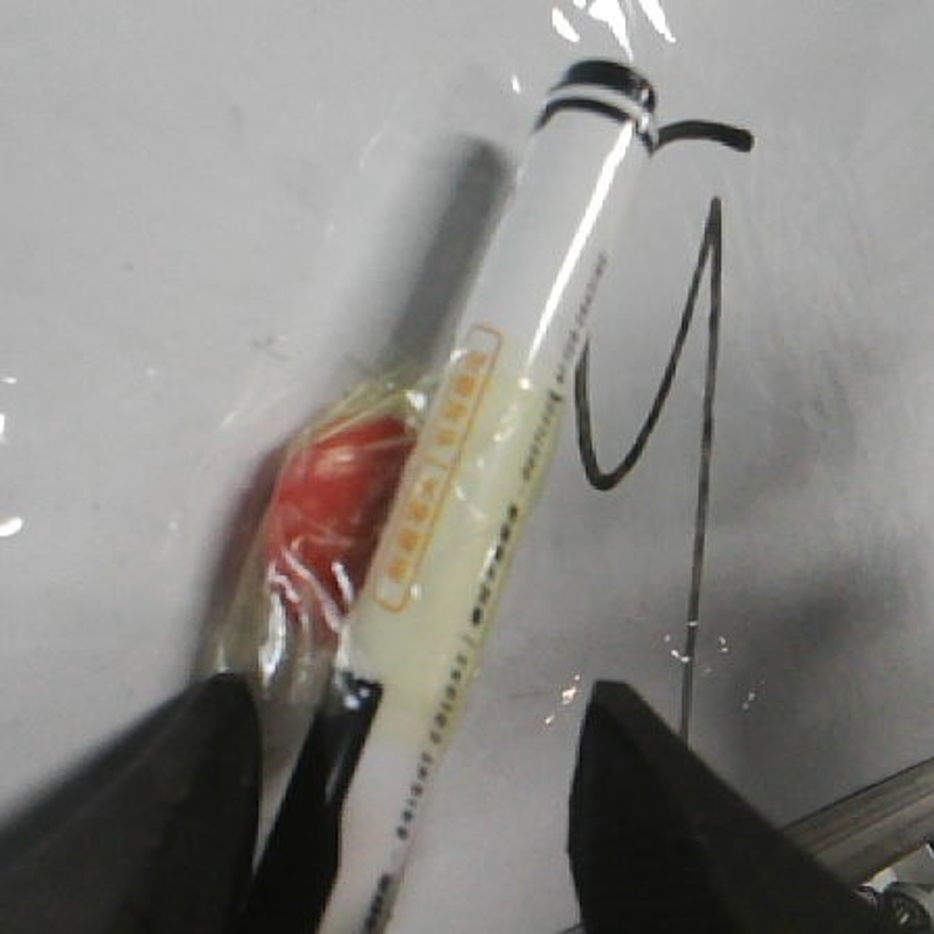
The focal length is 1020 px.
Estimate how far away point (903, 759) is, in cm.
27.0
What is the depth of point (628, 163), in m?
0.121
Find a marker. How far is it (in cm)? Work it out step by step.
Location: (413, 630)
Endpoints: (390, 515), (510, 558)
Size in pixels = sqrt((510 - 390)**2 + (558 - 515)**2) = 127 px
Physical size ~ 1.4 cm
Distance from the camera = focal length * physical size / size in pixels = 1020 * 1.4 / 127 = 11.2 cm
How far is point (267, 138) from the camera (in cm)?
12.5
